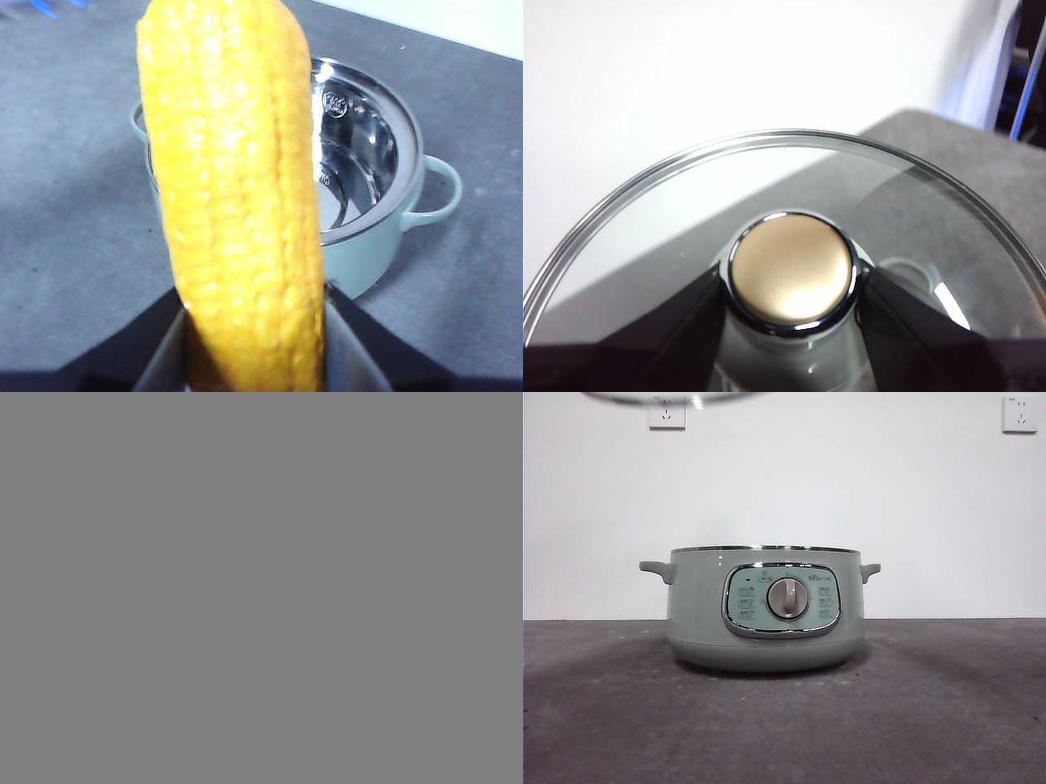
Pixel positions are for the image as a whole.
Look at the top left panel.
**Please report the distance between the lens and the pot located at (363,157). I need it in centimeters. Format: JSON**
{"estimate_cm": 44.3}

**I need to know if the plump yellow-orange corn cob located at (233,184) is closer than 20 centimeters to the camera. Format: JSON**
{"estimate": true}

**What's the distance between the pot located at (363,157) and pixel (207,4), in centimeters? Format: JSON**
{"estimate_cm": 36.7}

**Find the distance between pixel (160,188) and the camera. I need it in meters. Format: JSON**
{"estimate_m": 0.104}

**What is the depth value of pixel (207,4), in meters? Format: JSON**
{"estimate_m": 0.093}

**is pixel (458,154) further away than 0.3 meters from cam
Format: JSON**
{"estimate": true}

